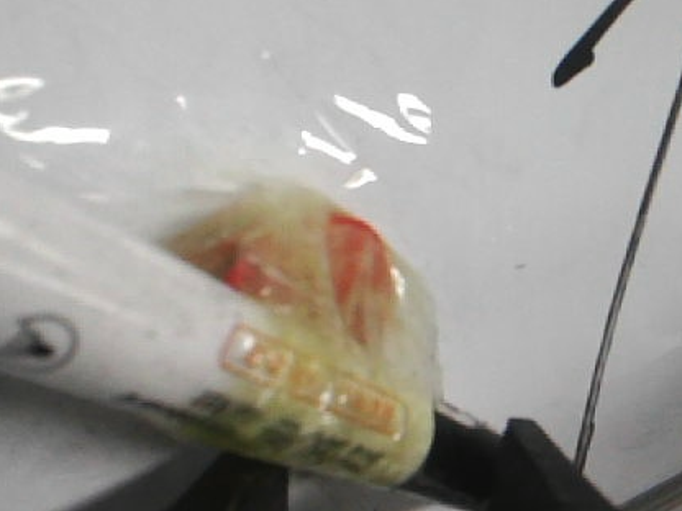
Which way is the marker near 158,333 from the gripper, left or right?
=> left
I want to point straight at the marker near 158,333. In my camera view, up or down?
=> up
Estimate the distance between the camera and the marker near 158,333. I need it in millimetres. No need to be exact. Just the number.
=> 70
